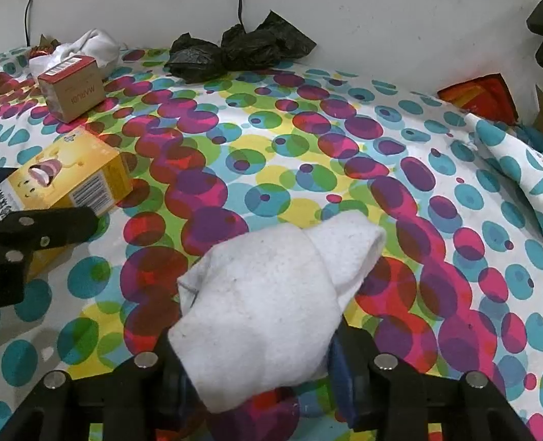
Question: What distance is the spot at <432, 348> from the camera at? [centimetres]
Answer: Approximately 11.9 cm

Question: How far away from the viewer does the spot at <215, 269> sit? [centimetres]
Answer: Approximately 9.4 cm

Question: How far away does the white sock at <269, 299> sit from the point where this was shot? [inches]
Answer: Approximately 3.4 in

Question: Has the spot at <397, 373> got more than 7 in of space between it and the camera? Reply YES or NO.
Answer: NO

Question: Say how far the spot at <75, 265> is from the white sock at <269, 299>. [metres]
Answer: Approximately 0.113 m

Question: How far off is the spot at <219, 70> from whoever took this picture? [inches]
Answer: Approximately 10.0 in

